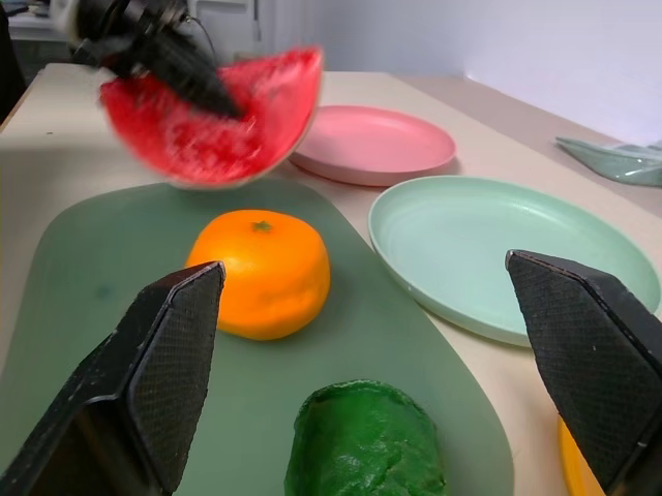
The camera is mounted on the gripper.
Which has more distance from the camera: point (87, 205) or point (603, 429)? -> Point (87, 205)
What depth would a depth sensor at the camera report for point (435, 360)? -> 218 millimetres
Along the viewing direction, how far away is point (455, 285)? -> 273 millimetres
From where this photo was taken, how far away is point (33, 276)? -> 241 millimetres
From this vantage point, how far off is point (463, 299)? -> 263 millimetres
